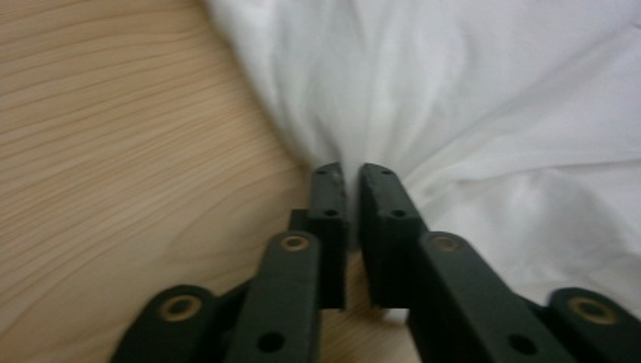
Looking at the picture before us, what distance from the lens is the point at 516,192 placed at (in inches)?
4.97

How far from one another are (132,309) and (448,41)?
17.4 centimetres

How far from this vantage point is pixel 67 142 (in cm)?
12.3

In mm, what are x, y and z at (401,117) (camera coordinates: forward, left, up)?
(130, -32, 26)

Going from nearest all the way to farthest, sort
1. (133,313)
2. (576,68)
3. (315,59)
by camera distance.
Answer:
(133,313)
(315,59)
(576,68)

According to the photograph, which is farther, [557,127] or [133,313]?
[557,127]

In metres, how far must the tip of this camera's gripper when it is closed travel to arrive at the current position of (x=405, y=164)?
0.028

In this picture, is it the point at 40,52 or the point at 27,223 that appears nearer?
the point at 27,223

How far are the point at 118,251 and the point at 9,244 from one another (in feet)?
0.112

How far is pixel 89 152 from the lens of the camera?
123 mm

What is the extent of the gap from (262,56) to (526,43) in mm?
139

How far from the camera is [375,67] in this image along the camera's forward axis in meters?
0.139

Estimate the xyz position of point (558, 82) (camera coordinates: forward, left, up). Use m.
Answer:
(0.165, -0.121, 0.051)

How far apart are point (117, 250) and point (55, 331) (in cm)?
2.8

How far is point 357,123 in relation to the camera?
12.0 cm

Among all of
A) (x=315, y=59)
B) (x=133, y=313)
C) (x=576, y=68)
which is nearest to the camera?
(x=133, y=313)

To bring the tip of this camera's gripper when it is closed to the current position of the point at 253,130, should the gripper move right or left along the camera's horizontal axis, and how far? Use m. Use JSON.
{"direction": "left", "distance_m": 0.036}

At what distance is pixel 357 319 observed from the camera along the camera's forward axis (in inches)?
4.60

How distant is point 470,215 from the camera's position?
12.1cm

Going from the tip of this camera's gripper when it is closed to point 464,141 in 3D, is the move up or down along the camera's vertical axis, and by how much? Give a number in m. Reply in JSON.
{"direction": "up", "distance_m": 0.024}

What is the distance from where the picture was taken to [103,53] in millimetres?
141

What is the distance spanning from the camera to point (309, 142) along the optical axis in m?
0.114

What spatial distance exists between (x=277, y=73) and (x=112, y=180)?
7.3 cm

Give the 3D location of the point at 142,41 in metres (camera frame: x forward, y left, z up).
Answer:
(0.146, 0.080, 0.063)

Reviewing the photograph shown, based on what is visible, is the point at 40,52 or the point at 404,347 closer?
the point at 404,347

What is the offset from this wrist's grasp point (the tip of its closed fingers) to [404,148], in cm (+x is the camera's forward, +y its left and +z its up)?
(1.0, -2.2, 2.0)
